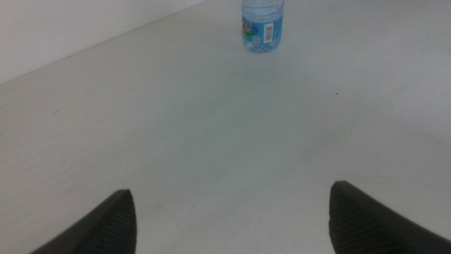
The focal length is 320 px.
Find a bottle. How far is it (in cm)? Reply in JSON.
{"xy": [262, 11], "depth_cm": 47.7}
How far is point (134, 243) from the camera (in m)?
0.115
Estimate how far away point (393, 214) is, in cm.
9.1
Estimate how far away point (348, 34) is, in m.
0.559
